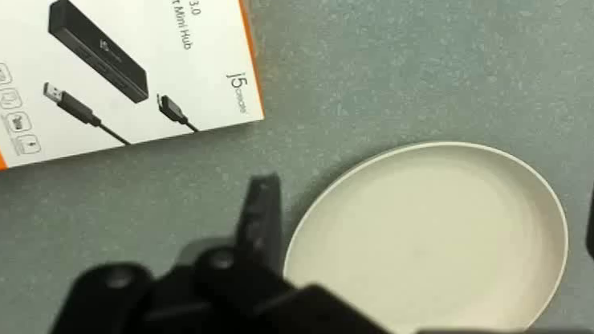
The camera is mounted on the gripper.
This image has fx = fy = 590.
Q1. Is the plate at pixel column 429, row 267 out past 100 cm from the camera? (yes/no)
A1. no

Q2. The point at column 502, row 26 — depth in cm? No need to be exact.
A2. The camera is 45 cm from the point at column 502, row 26.

Q3. distance from the point at column 137, row 45 to the plate at pixel column 429, row 267 in cm? No need to be exact.
A3. About 33 cm, straight-line.

Q4. What's nearer the camera in this picture, the point at column 400, row 291 or the point at column 137, row 45?
A4. The point at column 137, row 45 is closer.

Q5. So is the point at column 222, row 6 further from the camera than 60 cm, would you say? (yes/no)
A5. no

Q6. I'd like the distance from the camera to the point at column 110, row 217. I need it in cm. No need to be exact.
A6. Somewhere near 50 cm.

